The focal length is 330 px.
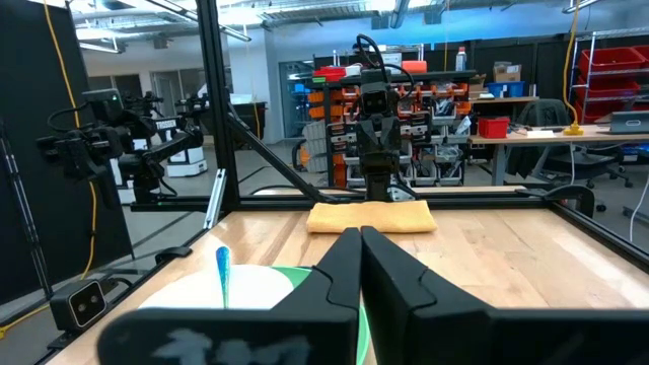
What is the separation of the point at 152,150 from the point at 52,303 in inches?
19.59

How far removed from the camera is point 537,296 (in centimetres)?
41.4

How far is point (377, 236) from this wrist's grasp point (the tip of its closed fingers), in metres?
0.014

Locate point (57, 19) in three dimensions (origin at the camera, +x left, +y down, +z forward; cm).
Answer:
(159.2, -97.5, 192.9)

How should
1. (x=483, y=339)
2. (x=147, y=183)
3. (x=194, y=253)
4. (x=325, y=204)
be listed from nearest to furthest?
(x=483, y=339) < (x=194, y=253) < (x=325, y=204) < (x=147, y=183)

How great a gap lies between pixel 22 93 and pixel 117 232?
1.019 metres

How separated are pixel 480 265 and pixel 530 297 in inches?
3.53

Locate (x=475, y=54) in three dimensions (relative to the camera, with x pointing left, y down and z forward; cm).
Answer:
(-181.0, -158.2, 396.6)

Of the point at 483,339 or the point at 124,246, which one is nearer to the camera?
the point at 483,339

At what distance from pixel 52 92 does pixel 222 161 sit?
6.192ft

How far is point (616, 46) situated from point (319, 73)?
3.615 meters

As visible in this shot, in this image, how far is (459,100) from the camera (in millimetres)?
2170

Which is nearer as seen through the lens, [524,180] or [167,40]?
[524,180]

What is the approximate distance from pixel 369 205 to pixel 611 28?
522.0cm

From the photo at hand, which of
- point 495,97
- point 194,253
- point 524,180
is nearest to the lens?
point 194,253

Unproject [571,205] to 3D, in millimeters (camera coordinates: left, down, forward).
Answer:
(-525, 45, 696)

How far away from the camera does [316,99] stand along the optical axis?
2784 mm

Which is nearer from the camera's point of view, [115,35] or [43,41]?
[43,41]

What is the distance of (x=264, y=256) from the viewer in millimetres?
566

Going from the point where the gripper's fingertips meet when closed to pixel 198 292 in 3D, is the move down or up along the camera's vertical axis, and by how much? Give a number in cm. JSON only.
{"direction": "down", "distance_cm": 9.5}

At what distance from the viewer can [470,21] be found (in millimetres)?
4596

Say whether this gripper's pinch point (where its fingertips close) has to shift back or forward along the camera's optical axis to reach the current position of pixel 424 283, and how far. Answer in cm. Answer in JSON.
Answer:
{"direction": "back", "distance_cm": 4.2}

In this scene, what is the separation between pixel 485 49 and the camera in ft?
12.962

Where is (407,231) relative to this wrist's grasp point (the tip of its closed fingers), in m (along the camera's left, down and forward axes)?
(-0.142, 0.071, 0.511)

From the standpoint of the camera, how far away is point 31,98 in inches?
73.43

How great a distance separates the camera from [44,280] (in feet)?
6.501

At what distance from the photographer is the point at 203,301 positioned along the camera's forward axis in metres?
0.332
